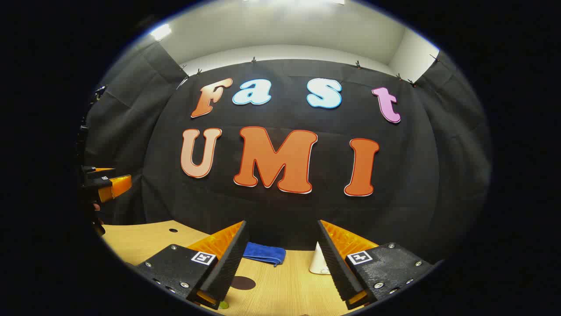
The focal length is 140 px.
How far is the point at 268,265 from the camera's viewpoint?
439 mm

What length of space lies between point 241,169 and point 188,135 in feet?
1.379

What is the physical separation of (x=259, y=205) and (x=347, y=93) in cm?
78.2

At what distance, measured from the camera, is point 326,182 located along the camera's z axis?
567 mm

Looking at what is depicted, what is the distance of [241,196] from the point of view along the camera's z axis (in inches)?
23.68

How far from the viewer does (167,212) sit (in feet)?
1.995

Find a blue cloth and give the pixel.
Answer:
(263,253)

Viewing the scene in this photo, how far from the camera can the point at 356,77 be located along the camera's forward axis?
0.636 metres

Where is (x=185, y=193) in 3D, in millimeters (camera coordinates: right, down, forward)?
(-537, 205, 637)

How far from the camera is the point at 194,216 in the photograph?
61.4 centimetres

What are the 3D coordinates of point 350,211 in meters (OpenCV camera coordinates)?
(0.307, 0.254, 0.537)

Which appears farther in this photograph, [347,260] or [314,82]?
[314,82]

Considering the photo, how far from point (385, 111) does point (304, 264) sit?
95.1 centimetres

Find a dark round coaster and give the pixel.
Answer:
(242, 282)

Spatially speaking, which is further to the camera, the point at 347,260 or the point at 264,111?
the point at 264,111

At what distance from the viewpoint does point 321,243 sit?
0.376 ft

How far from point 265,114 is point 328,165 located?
0.397 metres

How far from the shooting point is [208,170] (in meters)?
0.637
